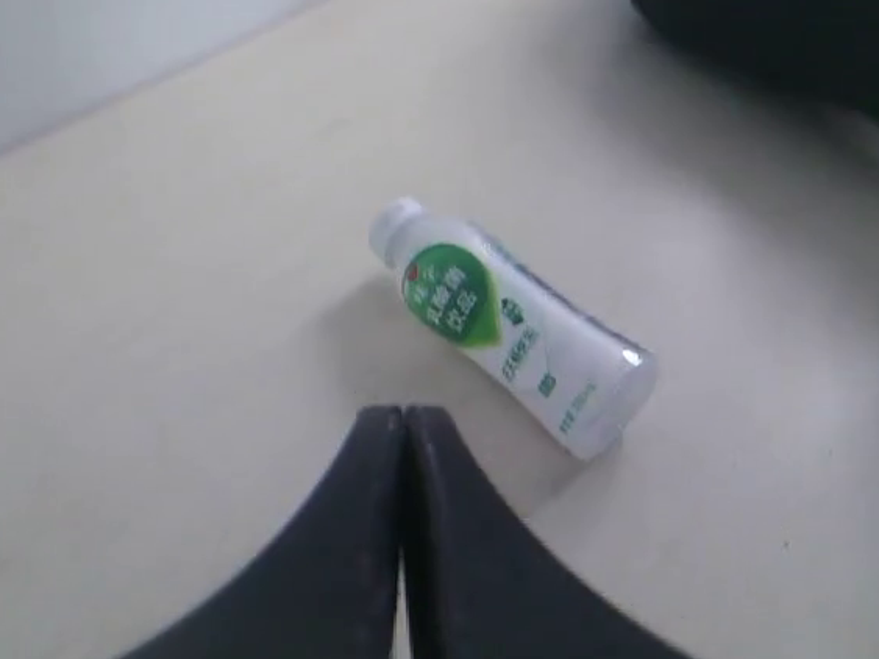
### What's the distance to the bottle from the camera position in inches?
About 15.3 inches.

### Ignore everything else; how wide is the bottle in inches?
About 2.2 inches.

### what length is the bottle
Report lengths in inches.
About 7.2 inches.

